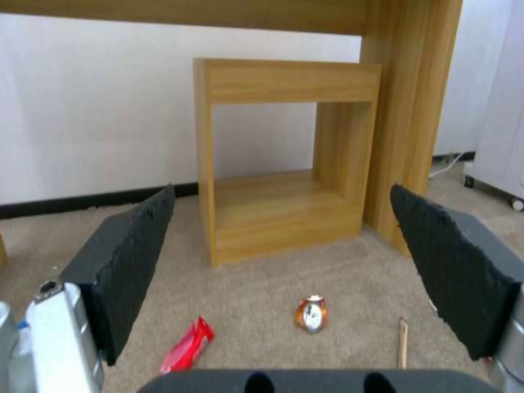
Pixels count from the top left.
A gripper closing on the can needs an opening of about 0.084 m.
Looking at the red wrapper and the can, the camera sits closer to the red wrapper.
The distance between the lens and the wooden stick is 0.653 m.
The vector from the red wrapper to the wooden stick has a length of 0.521 m.
